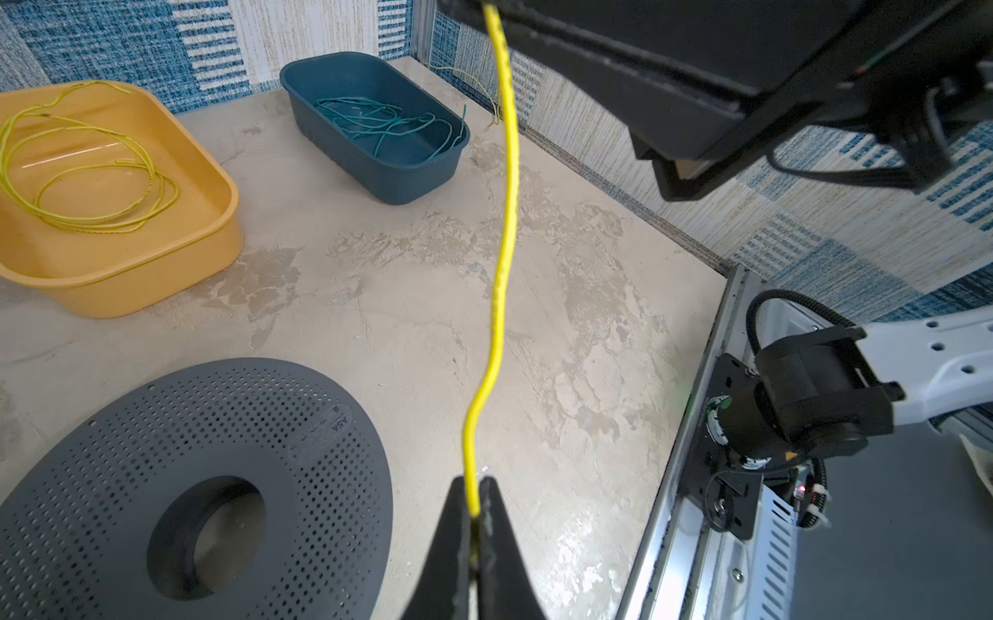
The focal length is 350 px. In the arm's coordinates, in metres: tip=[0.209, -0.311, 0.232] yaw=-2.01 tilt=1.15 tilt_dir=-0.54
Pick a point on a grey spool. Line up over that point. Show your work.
Grey spool: at (215, 429)
Where the gripper would land: (410, 561)
Offset right in the picture: about -0.135 m
Offset up in the picture: about 0.059 m
Picture right, in the arm's axes = (cos(yaw), sin(yaw)) = (cos(-2.01), sin(-2.01)) = (-0.425, -0.905)
Picture up, in the arm's axes = (-sin(yaw), cos(yaw)) = (0.905, -0.425)
Move = offset right * picture right + offset up * picture up = -0.135 * (-0.425, -0.905) + 0.059 * (0.905, -0.425) = (0.111, 0.097) m
Target = tip + move = (0.209, -0.311) + (0.111, 0.097) = (0.320, -0.214) m
Distance to move = sqrt(0.111^2 + 0.097^2) = 0.147 m
Lined up before moving (within 0.02 m)? 0.147 >= 0.02, so no
